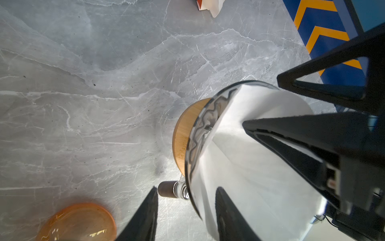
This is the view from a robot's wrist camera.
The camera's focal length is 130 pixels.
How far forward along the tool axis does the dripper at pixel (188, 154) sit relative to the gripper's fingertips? about 0.7 centimetres
